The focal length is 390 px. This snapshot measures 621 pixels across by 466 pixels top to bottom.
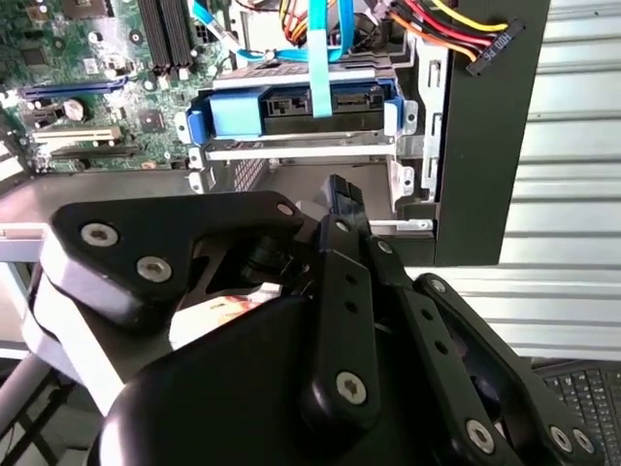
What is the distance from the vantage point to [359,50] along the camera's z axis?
0.960 ft

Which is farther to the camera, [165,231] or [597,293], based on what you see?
[597,293]

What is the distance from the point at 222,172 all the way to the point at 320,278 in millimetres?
193

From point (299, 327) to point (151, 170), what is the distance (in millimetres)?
368

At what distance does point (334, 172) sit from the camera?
36.6cm

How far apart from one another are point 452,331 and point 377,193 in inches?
7.53

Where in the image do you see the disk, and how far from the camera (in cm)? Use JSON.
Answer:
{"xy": [292, 108], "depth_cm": 21.0}

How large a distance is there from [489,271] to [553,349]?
0.503 feet

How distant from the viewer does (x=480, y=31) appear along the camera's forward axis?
159 mm

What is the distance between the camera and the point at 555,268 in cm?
42.1

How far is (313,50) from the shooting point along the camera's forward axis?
0.538ft

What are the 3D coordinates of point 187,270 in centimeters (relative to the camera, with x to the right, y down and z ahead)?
(-2.4, 0.8, 7.7)

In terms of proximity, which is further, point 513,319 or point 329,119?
point 513,319

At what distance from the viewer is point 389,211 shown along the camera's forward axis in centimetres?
24.1

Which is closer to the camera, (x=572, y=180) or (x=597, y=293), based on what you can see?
(x=572, y=180)

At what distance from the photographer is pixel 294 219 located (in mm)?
115

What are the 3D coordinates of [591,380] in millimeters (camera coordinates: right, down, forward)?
(437, 231, 588)

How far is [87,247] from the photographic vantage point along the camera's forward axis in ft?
0.229
